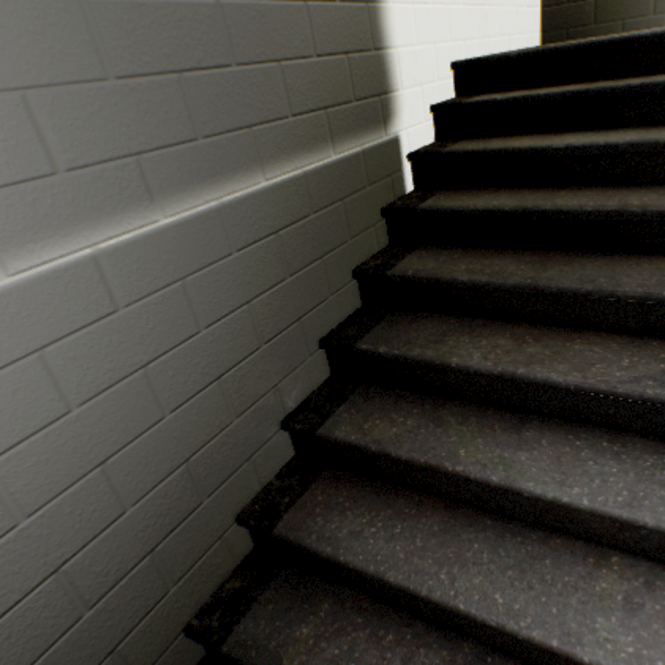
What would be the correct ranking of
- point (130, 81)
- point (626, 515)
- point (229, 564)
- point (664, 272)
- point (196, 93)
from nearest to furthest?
1. point (626, 515)
2. point (130, 81)
3. point (196, 93)
4. point (664, 272)
5. point (229, 564)

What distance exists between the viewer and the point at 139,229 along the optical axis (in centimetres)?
137

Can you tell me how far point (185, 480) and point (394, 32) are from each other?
1.98 m

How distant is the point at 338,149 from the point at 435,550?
4.83 ft

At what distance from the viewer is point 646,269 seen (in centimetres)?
161

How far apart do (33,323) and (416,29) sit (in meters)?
2.07

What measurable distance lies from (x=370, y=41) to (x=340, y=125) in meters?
0.41

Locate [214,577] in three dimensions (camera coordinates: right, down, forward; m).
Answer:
(-0.37, 0.80, 1.71)

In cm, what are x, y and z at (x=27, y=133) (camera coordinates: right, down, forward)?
(-62, -41, 114)

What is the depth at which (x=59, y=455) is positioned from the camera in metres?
1.27

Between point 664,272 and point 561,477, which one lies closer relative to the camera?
point 561,477

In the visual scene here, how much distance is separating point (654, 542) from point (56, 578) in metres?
1.50

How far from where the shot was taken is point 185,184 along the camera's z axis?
1.46m

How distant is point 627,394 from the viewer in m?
1.36

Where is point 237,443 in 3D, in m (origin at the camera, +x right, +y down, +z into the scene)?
(-0.30, 0.37, 1.73)

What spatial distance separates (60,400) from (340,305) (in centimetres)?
110

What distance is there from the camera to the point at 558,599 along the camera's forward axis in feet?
4.03

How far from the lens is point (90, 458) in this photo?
4.38 feet

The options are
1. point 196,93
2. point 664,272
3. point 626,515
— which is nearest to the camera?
point 626,515

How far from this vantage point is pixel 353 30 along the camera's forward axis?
1959 mm

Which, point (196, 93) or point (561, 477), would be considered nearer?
point (561, 477)

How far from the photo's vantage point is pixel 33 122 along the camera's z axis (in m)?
1.15

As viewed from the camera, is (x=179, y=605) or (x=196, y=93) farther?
(x=179, y=605)
